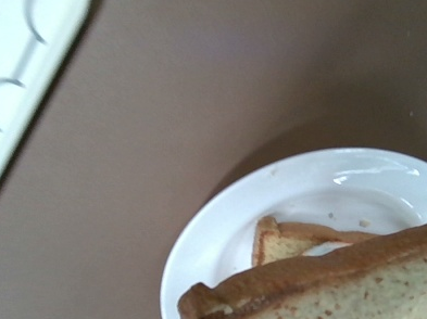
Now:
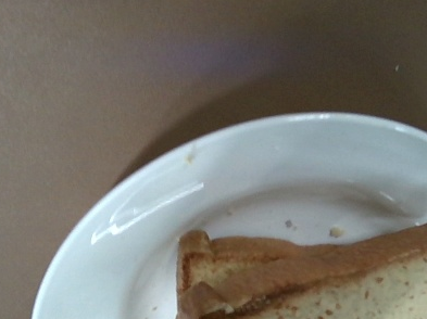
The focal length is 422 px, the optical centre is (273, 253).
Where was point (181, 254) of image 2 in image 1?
[259, 231]
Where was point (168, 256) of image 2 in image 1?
[250, 232]
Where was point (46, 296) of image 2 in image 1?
[177, 252]
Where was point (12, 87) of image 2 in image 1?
[167, 123]
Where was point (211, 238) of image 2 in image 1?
[278, 222]
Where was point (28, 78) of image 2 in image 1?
[178, 118]
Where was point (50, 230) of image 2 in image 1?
[175, 211]
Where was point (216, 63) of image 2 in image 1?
[291, 110]
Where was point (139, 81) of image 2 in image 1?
[242, 121]
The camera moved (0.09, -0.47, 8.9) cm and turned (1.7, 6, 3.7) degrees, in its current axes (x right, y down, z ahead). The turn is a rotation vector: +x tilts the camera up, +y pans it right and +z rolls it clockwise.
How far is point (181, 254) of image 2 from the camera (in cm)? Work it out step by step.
Match in image 1: (259, 231)
Lens distortion: small
With the camera's turn undone = (259, 231) rotated by (-1.7, -6, -3.7) degrees = (214, 246)
Disparity in x = 214 - 181 = 33 px
Pixels from centre = 214 - 273 = -59 px
Depth = (focal length * move right - pixels from centre * move ahead) / disparity = (422 * 0.09 - (-59) * 8.9) / 33 = (37.98 - (-525.1)) / 33 = 563.08 / 33 = 17.1 cm
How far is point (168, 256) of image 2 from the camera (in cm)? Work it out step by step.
Match in image 1: (250, 232)
Lens distortion: small
With the camera's turn undone = (250, 232) rotated by (-1.7, -6, -3.7) degrees = (204, 247)
Disparity in x = 204 - 168 = 36 px
Pixels from centre = 204 - 273 = -69 px
Depth = (focal length * move right - pixels from centre * move ahead) / disparity = (422 * 0.09 - (-69) * 8.9) / 36 = (37.98 - (-614.1)) / 36 = 652.08 / 36 = 18.1 cm
